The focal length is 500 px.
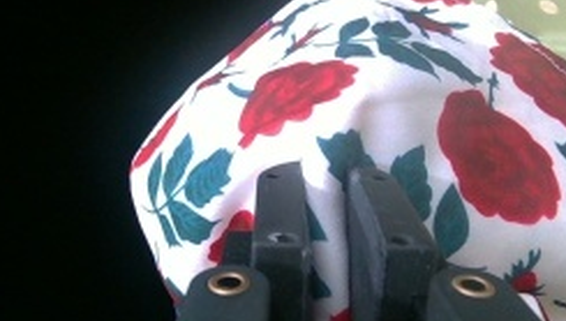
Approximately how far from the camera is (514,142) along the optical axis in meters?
0.13

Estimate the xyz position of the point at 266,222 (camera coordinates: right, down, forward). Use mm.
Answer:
(-3, 10, 81)

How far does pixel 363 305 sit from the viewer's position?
0.272 feet

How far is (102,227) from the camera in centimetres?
89.4

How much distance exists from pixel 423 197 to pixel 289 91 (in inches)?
1.59

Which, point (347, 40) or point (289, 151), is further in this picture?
point (347, 40)

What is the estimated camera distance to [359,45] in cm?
12.9

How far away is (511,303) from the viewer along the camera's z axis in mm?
64

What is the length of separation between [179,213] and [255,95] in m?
0.04

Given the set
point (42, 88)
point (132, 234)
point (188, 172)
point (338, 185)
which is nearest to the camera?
point (338, 185)

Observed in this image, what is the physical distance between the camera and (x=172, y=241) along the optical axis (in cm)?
12.0

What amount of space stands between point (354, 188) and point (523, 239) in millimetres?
48

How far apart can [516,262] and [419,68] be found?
50 mm

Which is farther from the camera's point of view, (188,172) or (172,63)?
(172,63)

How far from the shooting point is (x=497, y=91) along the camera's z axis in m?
0.14

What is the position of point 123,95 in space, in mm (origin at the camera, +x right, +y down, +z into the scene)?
(-261, -106, 815)

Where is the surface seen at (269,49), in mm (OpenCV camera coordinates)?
(-5, -35, 159)

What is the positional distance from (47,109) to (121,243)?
0.28 m

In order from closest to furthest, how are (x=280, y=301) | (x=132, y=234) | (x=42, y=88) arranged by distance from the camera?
(x=280, y=301), (x=42, y=88), (x=132, y=234)

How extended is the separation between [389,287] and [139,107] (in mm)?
805

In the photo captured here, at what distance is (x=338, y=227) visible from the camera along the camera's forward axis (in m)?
0.10

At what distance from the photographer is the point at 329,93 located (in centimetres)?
11.3

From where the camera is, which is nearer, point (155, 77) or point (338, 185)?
point (338, 185)
